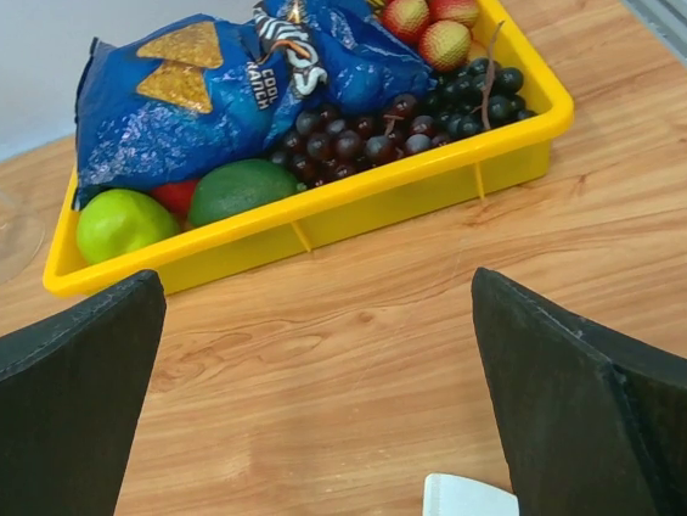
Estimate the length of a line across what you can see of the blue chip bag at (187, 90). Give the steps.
True span ~ 24.2 cm
Edge pixels: (76, 132), (376, 21)
Span in pixels = sqrt((376 - 76)**2 + (132 - 21)**2) = 320 px
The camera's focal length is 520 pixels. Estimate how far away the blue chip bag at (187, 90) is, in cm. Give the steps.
Distance from the camera = focal length * true span / span in pixels = 520 * 24.2 / 320 = 39.3 cm
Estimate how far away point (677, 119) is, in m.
0.348
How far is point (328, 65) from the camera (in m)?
0.379
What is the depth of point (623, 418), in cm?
7.4
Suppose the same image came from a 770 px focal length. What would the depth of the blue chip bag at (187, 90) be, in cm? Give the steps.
Distance from the camera = focal length * true span / span in pixels = 770 * 24.2 / 320 = 58.2 cm
